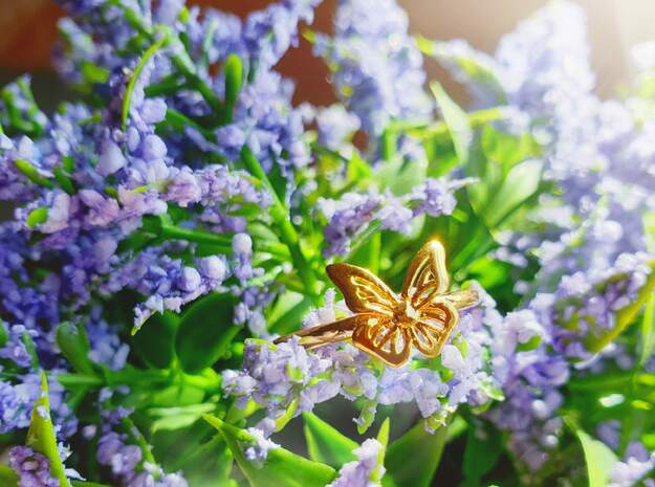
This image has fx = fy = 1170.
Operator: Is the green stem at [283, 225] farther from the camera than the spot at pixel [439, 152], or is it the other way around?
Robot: the spot at pixel [439, 152]
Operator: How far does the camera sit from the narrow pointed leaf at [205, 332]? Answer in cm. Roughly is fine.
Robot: 13 centimetres
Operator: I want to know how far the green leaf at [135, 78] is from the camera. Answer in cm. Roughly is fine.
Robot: 11 centimetres
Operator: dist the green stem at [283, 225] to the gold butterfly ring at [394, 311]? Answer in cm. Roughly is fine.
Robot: 2 centimetres
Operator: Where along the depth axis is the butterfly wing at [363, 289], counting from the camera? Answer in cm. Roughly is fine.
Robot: 11 centimetres
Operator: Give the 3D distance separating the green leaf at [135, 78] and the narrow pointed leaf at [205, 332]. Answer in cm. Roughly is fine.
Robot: 3 centimetres
